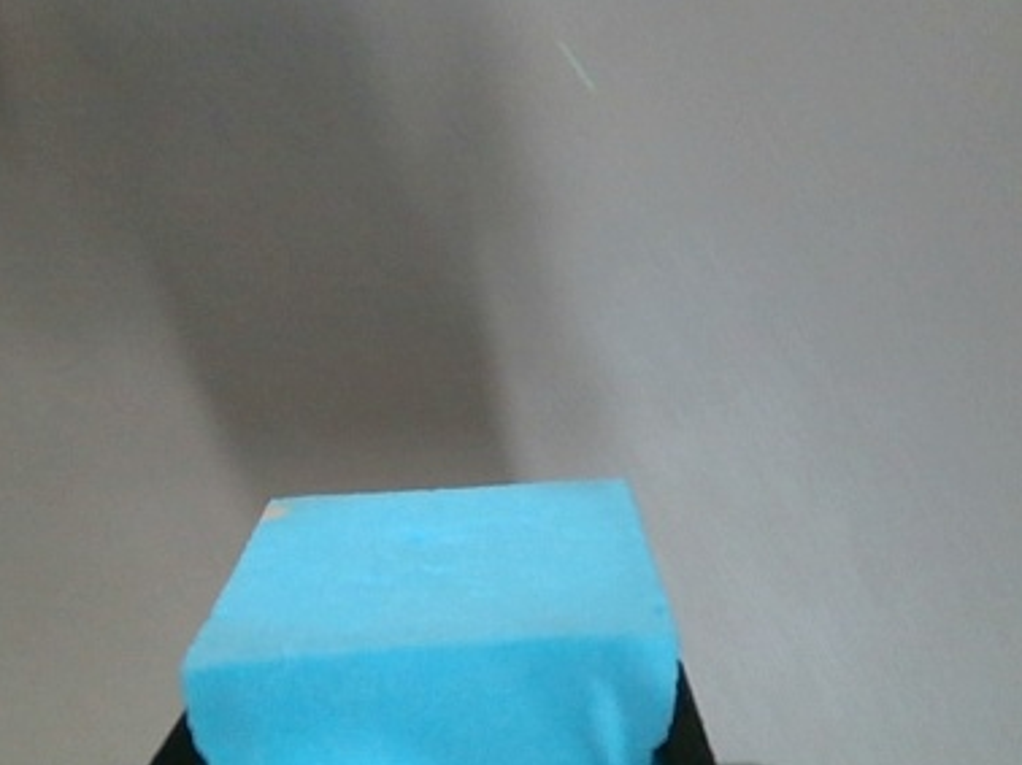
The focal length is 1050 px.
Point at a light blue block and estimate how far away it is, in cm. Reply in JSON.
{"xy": [431, 674], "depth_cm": 12.3}
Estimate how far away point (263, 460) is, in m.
0.275
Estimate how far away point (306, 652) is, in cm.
12.2
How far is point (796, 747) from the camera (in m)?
0.283
